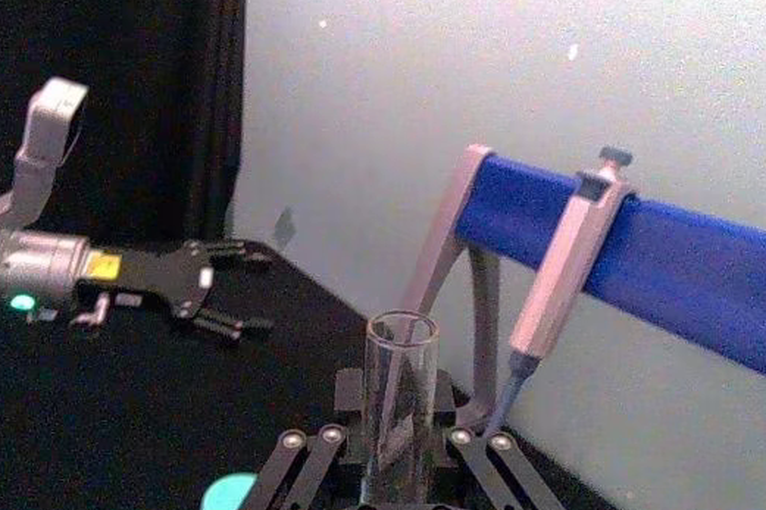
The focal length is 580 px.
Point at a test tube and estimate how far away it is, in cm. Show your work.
Position in the image: (400, 372)
Edges: (363, 406), (432, 407)
Size in the image = √((432 − 363)² + (407 − 406)²) = 69 px
True size ≈ 1.6 cm
Depth = focal length × true size ÷ size in the image = 580 × 1.6 ÷ 69 = 13.4 cm
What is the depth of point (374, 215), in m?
0.763
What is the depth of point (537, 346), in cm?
35.5
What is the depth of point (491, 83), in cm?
59.1
